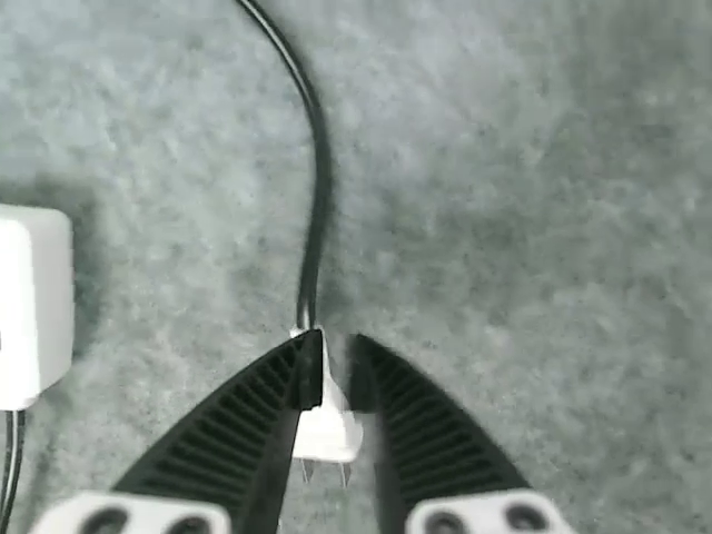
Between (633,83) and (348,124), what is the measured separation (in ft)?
0.264

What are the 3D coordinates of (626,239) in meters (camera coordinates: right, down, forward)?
(0.081, -0.006, 0.149)

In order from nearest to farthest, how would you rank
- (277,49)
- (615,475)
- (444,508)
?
(444,508), (277,49), (615,475)

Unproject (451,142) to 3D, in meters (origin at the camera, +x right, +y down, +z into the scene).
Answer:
(0.029, -0.034, 0.144)

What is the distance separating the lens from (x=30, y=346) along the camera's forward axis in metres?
0.140

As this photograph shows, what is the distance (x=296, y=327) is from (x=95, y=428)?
0.074 m

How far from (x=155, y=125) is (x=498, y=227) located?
0.339ft

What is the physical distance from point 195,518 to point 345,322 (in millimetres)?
87

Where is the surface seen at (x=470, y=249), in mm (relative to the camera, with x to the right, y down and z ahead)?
(35, -3, 150)

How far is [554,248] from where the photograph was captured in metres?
0.150

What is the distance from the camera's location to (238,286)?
0.498 feet

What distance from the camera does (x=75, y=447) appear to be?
0.535 ft

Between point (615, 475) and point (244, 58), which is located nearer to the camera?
point (244, 58)

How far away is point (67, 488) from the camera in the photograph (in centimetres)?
16.6

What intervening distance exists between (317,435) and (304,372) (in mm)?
30

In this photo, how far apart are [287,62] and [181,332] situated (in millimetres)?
85

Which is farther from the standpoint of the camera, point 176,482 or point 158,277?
point 158,277

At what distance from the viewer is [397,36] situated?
0.457 feet

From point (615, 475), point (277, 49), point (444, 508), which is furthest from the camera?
point (615, 475)

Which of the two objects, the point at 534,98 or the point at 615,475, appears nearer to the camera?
the point at 534,98

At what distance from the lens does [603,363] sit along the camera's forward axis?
157 millimetres

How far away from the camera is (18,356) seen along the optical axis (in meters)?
0.140

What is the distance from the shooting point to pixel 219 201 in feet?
0.483
